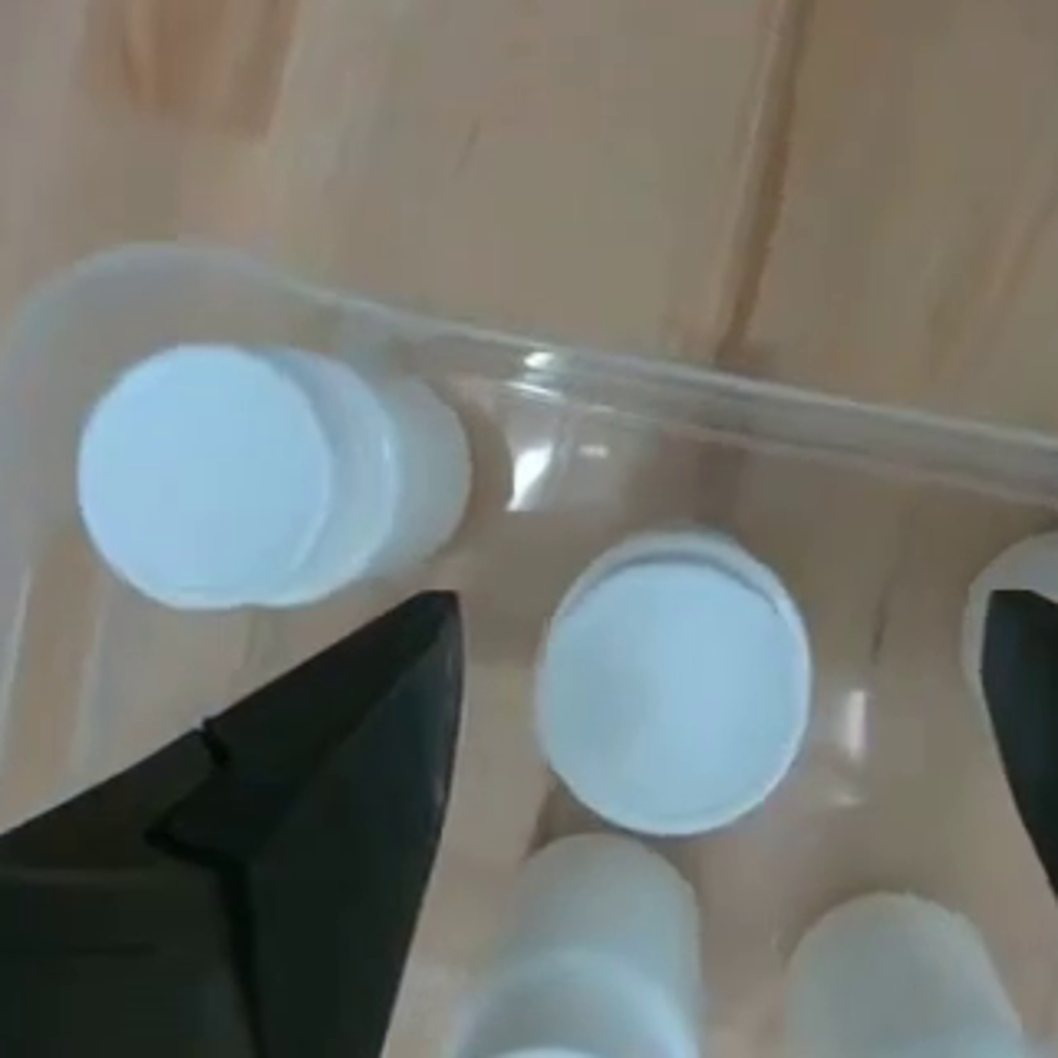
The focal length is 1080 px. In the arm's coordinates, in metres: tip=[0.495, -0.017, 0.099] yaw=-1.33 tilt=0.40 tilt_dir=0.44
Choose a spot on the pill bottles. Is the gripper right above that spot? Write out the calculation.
Pill bottles: pixel (670, 687)
Spot straight below the gripper: (743, 620)
Offset right in the image ≈ -0.009 m
Offset up in the image ≈ -0.009 m
Image right, in the arm's axes = (cos(yaw), sin(yaw)) = (cos(-1.33), sin(-1.33)) = (0.238, -0.971)
Image up, in the arm's axes = (-sin(yaw), cos(yaw)) = (0.971, 0.238)
Move = offset right × image right + offset up × image up = -0.009 × (0.238, -0.971) + (-0.009) × (0.971, 0.238) = (-0.011, 0.007) m
Goal = tip + move = (0.495, -0.017) + (-0.011, 0.007) = (0.484, -0.010) m
Length of the move = √((-0.011)² + 0.007²) = 0.013 m
Lined up (within 0.02 m)? 0.013 < 0.02, so yes
